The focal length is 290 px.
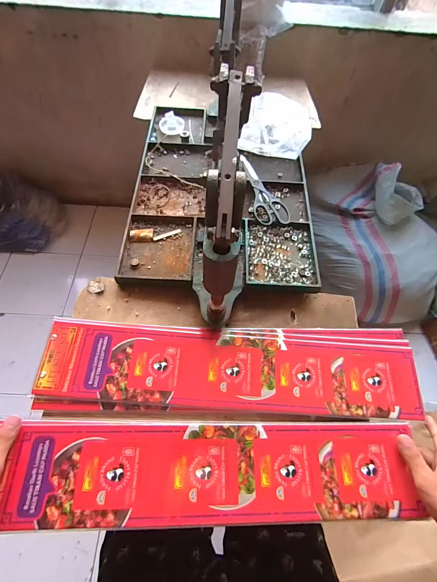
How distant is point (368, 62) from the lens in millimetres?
1001

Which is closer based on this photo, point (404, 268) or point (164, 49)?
point (164, 49)

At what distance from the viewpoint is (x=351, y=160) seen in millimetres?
1298

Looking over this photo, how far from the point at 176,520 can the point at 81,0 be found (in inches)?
54.15

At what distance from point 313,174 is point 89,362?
1235mm

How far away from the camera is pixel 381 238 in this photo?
3.691 feet

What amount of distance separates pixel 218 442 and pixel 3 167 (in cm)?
167.7

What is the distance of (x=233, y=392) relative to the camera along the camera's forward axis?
0.438 m

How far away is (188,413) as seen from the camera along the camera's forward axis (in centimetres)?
42.5

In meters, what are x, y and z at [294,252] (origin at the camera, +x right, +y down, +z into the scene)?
(0.144, -0.074, 0.552)

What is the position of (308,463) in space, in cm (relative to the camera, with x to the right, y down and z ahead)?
(12.0, 23.1, 39.0)

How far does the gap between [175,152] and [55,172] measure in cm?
97.2

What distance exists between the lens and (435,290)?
125.4cm

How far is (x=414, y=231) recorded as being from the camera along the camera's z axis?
1.170 metres

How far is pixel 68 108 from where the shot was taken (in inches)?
45.14

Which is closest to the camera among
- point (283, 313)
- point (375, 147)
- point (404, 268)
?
point (283, 313)

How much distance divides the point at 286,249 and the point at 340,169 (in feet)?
3.147

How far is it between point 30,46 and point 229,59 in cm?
87.5

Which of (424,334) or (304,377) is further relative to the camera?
(424,334)

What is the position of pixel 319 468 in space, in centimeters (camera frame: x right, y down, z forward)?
(13.5, 23.7, 39.0)

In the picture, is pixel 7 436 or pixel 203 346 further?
pixel 203 346

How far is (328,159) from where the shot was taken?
1275 millimetres

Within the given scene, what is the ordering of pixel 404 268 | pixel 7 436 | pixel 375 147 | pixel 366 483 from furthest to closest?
pixel 375 147
pixel 404 268
pixel 366 483
pixel 7 436
